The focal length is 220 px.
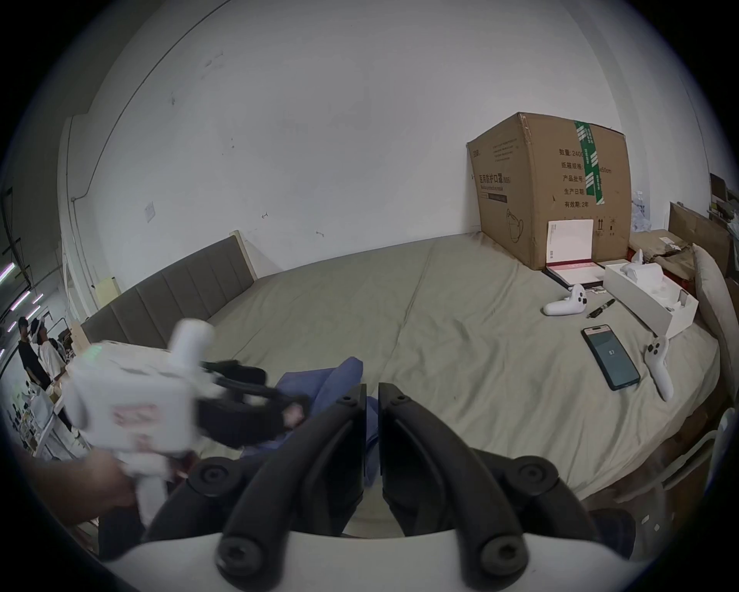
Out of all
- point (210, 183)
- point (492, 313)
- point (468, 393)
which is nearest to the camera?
point (468, 393)

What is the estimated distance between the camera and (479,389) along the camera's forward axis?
0.979 ft

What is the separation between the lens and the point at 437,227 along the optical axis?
1.146 meters

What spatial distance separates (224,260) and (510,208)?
1.502 metres

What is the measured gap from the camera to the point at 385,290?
2.306 feet

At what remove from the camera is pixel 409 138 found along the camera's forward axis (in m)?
0.943

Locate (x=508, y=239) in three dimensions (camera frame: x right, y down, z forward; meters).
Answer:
(0.559, -0.226, 0.746)

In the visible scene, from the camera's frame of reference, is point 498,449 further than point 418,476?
Yes

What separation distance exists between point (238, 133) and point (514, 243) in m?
1.657

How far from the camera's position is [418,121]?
890mm

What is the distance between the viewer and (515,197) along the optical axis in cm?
60.0

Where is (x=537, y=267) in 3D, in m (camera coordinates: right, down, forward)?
(0.548, -0.093, 0.575)

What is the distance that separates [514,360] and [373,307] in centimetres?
39.2

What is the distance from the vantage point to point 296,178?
1.111 m

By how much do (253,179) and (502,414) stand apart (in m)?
1.567

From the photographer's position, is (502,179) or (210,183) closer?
(502,179)

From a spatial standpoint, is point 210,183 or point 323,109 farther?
point 210,183

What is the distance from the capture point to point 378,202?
1128mm

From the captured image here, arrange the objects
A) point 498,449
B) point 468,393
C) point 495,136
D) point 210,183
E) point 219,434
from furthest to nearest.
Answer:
1. point 210,183
2. point 495,136
3. point 468,393
4. point 498,449
5. point 219,434

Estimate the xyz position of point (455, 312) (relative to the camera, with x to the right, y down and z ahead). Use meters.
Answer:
(0.207, 0.038, 0.497)

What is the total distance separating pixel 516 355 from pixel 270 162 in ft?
4.779

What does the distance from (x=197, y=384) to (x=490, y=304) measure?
1.846ft

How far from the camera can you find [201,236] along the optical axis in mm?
1354
